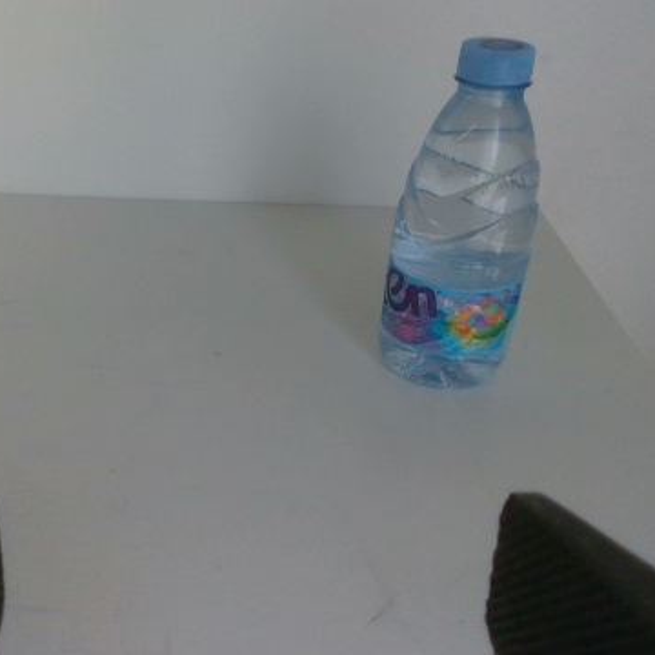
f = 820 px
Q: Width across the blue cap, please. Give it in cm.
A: 3.0
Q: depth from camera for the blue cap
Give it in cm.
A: 34.4
